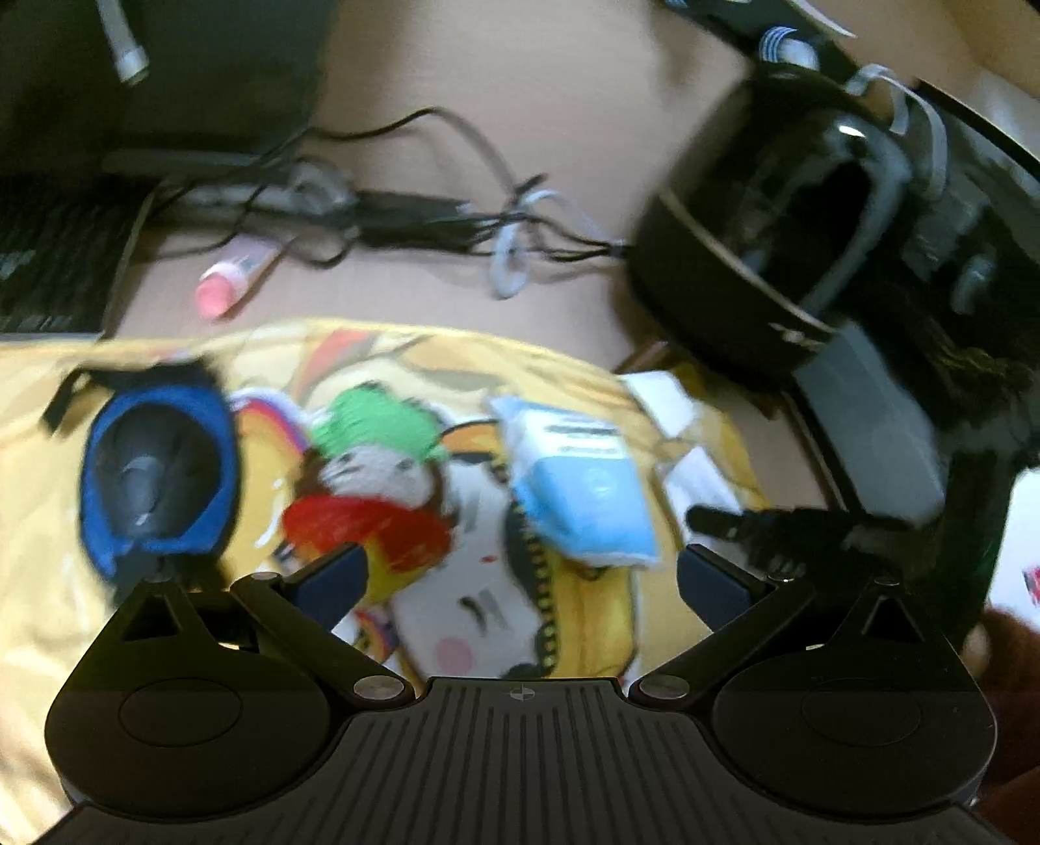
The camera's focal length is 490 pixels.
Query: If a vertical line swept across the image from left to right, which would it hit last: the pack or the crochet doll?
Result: the pack
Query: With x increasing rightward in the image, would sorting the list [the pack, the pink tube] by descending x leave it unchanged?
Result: yes
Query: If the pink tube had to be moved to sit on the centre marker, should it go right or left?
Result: right
